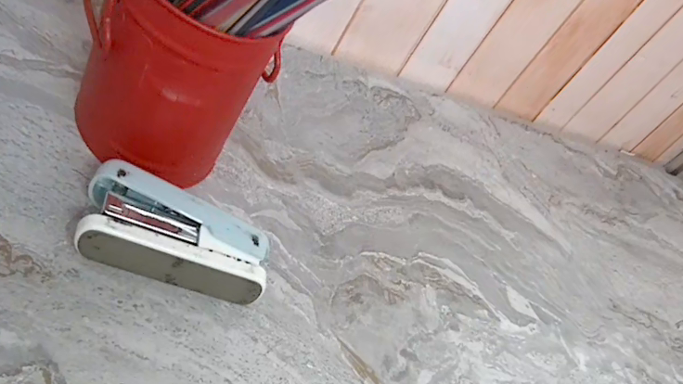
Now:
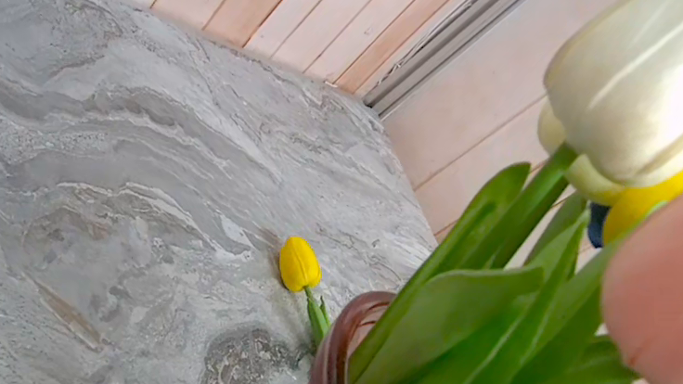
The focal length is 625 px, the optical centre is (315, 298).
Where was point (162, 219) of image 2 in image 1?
[450, 288]
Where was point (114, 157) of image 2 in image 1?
[409, 229]
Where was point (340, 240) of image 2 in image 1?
[636, 318]
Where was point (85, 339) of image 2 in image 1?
out of view
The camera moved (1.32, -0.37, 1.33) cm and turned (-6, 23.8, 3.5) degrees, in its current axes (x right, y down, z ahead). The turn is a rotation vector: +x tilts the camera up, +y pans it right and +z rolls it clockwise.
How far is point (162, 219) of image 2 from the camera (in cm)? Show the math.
Same point in image 1: (450, 288)
Lens distortion: small
Corrected for the turn = (450, 288) rotated by (6, -23.8, -3.5) degrees = (184, 221)
Disparity in x = 184 - 162 = 22 px
Pixels from centre = 184 - 315 = -131 px
Depth = (focal length * move right - pixels from centre * move ahead) / disparity = (625 * 1.32 - (-131) * 1.33) / 22 = (825 - (-174.23)) / 22 = 999.23 / 22 = 45.4 cm
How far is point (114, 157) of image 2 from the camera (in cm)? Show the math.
Same point in image 1: (409, 229)
Lens distortion: small, but non-square pixels can throw off triangulation
Estimated depth ≈ 45.0 cm
